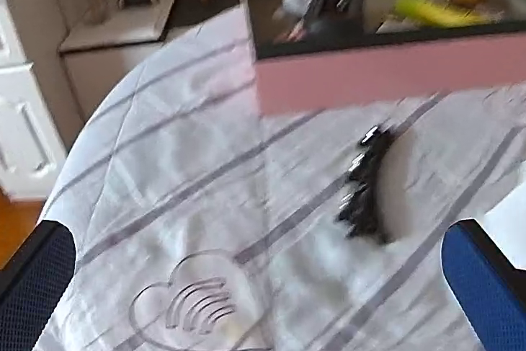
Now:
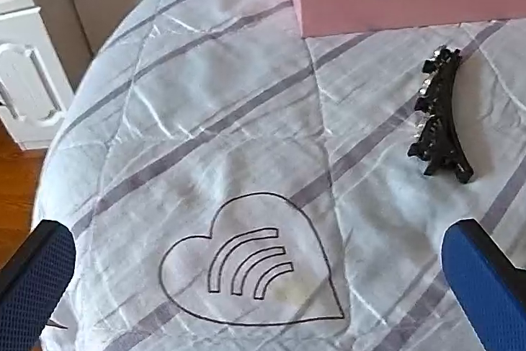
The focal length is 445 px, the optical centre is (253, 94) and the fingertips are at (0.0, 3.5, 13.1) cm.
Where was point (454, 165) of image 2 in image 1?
[375, 230]
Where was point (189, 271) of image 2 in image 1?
[153, 311]
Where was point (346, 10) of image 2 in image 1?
[298, 92]
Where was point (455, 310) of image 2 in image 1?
[364, 346]
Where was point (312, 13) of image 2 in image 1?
[267, 95]
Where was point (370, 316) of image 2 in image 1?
[292, 350]
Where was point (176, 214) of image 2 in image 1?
[145, 266]
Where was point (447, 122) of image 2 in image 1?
[371, 193]
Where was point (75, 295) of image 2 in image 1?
[64, 328]
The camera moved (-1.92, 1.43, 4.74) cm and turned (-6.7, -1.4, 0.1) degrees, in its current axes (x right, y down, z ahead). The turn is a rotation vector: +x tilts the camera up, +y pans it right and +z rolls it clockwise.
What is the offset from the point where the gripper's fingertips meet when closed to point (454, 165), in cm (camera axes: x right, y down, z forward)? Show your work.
Match in image 1: (375, 230)
Lens distortion: too large to triangulate
Depth by eye ≈ 18.3 cm
Right of the camera ≈ 9.0 cm
Down from the camera ≈ 3.2 cm
Offset = (right, down, depth) − fingertips = (9.0, 3.2, 18.3) − (0.0, 3.5, 13.1) = (9.0, -0.3, 5.2) cm
Would the fingertips close on that exact spot? no
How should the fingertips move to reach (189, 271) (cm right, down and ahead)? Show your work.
Match in image 1: (153, 311)
Lens distortion: too large to triangulate
Depth by eye ≈ 16.2 cm
Right of the camera ≈ -2.5 cm
Down from the camera ≈ 6.9 cm
Offset = (right, down, depth) − fingertips = (-2.5, 6.9, 16.2) − (0.0, 3.5, 13.1) = (-2.5, 3.4, 3.1) cm
Would the fingertips close on that exact spot? no
